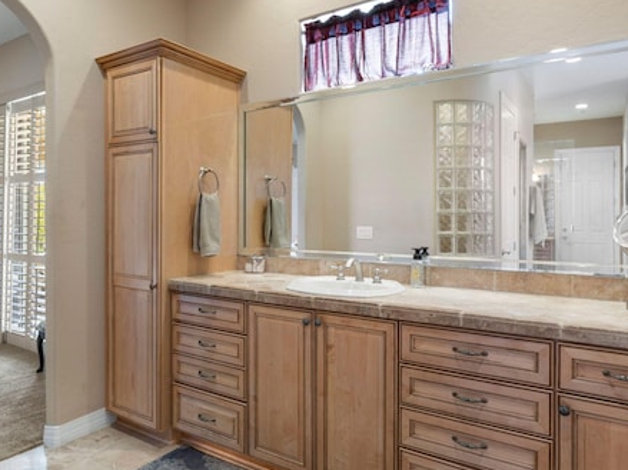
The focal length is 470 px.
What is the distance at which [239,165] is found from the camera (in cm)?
305

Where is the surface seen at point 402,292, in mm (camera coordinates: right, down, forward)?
(415, 268, 2214)

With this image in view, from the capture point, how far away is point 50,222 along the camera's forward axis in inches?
99.8

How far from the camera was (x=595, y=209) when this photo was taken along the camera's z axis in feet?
6.64

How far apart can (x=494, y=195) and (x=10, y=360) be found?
4.17m

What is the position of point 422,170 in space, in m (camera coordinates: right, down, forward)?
(0.56, -0.33, 2.43)

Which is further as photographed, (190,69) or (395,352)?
(190,69)

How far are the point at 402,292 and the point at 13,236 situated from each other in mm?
3983

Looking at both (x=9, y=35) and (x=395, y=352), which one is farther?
(x=9, y=35)

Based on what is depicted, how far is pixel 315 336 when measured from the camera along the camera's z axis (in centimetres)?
208

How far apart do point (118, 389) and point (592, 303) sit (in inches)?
98.0

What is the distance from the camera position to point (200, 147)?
2756 millimetres

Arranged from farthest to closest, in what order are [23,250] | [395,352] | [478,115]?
[23,250], [478,115], [395,352]

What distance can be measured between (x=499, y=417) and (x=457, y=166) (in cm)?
119

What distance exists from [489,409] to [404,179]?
122 centimetres

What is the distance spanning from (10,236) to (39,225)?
1.82 feet

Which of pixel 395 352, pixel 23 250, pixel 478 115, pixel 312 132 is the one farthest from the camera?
pixel 23 250

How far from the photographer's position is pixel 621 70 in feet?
6.46

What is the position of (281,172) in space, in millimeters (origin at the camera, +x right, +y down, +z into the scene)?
(-207, -394, 2910)

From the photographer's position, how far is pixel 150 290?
2.54 metres

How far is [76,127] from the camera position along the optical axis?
2.63 metres

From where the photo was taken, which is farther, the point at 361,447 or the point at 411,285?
the point at 411,285

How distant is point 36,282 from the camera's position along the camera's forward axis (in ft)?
13.7
